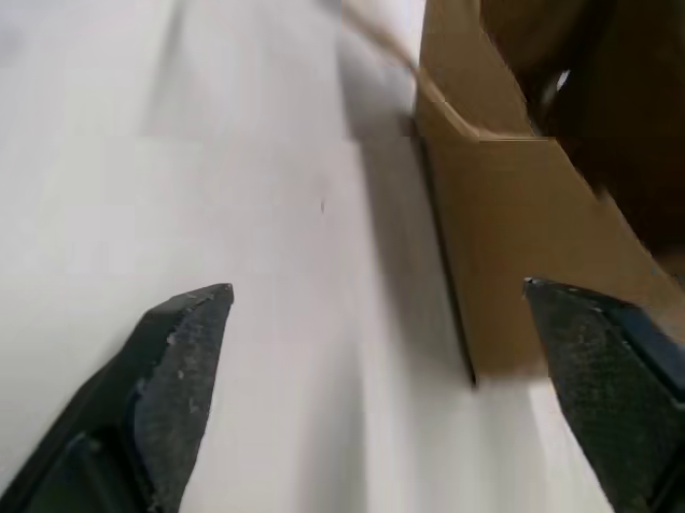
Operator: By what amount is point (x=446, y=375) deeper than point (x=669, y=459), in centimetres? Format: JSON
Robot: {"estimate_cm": 11.9}
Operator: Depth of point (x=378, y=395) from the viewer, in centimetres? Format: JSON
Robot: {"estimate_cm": 14.8}
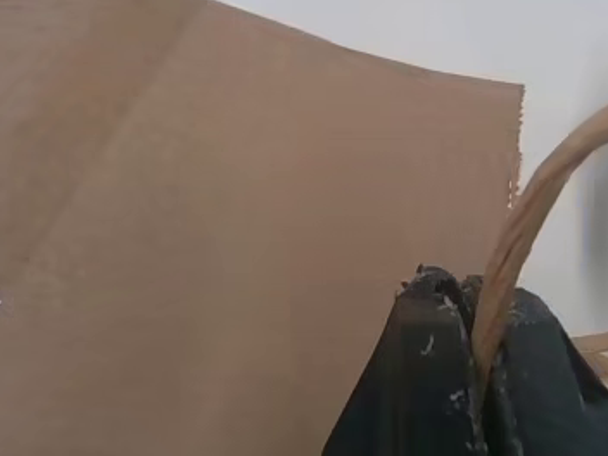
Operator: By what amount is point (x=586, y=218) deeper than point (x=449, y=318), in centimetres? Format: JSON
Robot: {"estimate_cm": 14.3}
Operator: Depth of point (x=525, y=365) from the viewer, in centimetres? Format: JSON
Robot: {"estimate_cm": 6.6}
